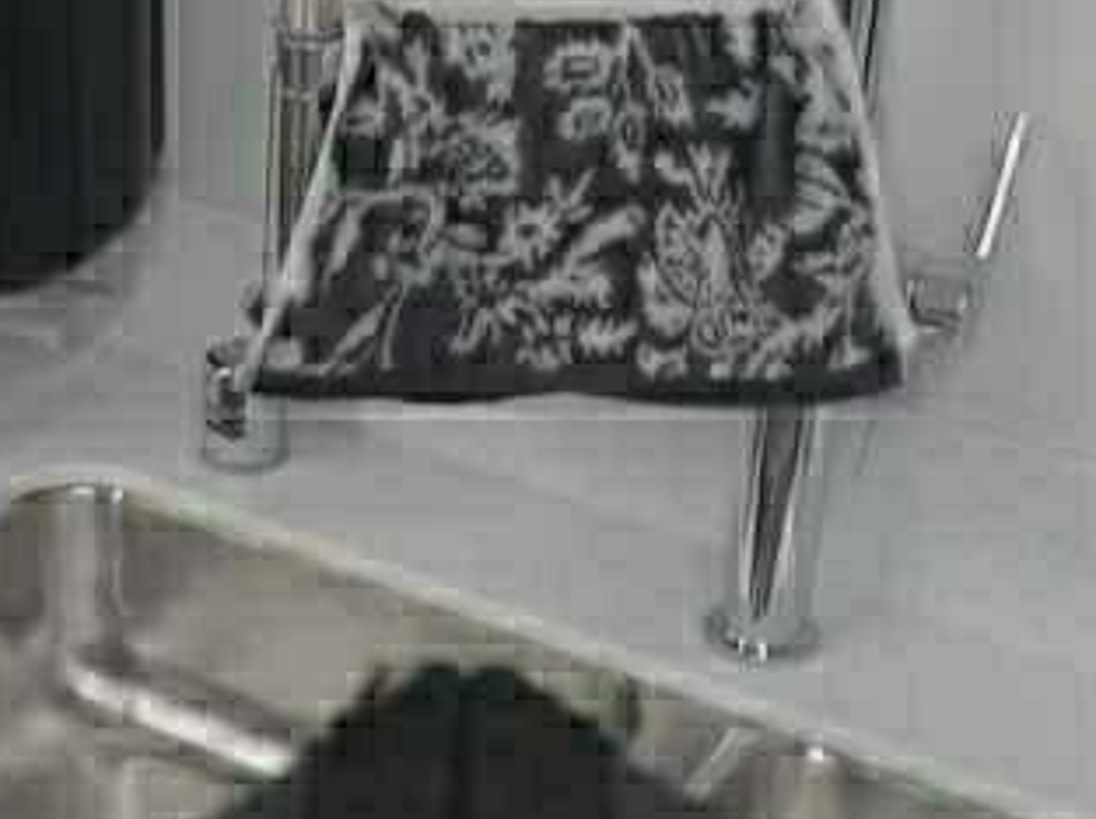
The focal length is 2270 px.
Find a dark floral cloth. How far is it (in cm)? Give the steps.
Location: (618, 208)
Opposite edges: (304, 221), (877, 189)
Size in the image = √((877 − 304)² + (221 − 189)²) = 574 px
Physical size ≈ 20.5 cm
Distance = focal length × physical size / size in the image = 2270 × 20.5 / 574 = 81.1 cm
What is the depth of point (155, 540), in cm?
103.9
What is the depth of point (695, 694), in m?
0.919
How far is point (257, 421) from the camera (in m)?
1.038
